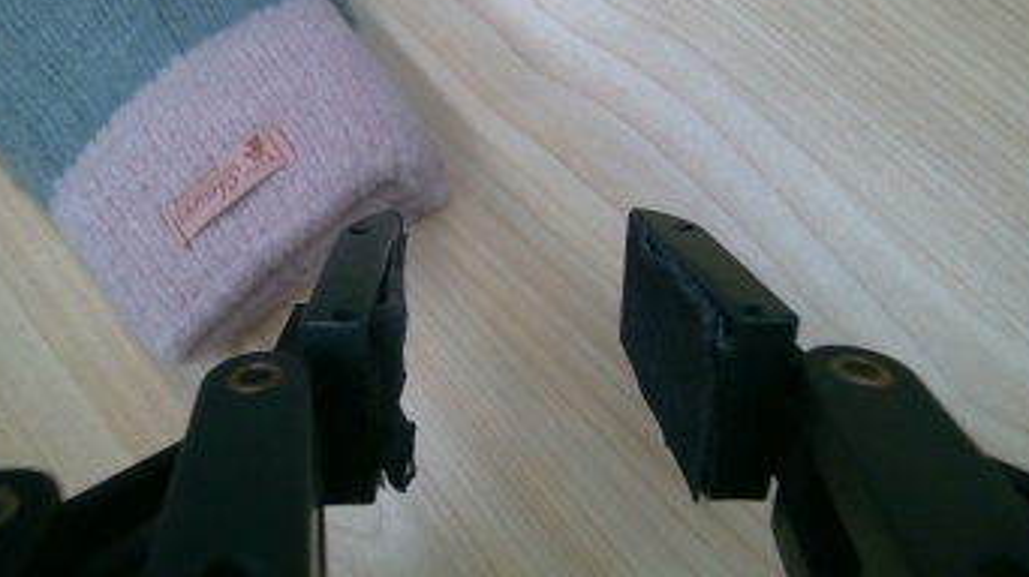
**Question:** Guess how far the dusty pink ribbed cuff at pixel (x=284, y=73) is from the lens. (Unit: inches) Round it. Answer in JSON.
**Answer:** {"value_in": 6}

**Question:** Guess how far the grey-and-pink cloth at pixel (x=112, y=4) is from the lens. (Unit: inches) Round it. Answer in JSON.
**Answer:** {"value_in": 7}

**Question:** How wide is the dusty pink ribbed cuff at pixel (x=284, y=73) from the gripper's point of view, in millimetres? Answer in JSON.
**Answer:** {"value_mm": 78}

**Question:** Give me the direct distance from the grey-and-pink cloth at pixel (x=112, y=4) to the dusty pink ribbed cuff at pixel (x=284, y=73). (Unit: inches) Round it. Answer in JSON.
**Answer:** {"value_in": 3}

